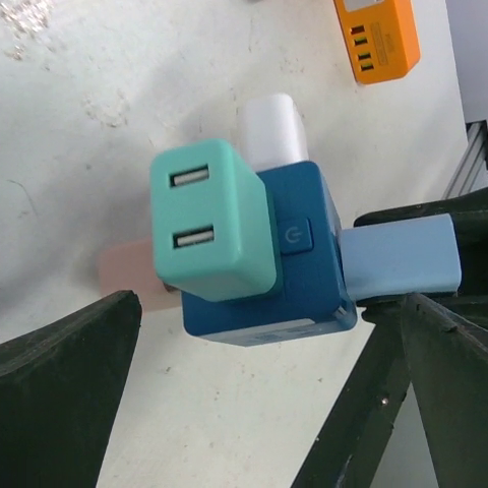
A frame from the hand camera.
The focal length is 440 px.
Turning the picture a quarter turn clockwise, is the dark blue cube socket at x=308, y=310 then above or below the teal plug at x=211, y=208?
below

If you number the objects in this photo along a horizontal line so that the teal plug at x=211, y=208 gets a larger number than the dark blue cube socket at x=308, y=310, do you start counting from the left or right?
right

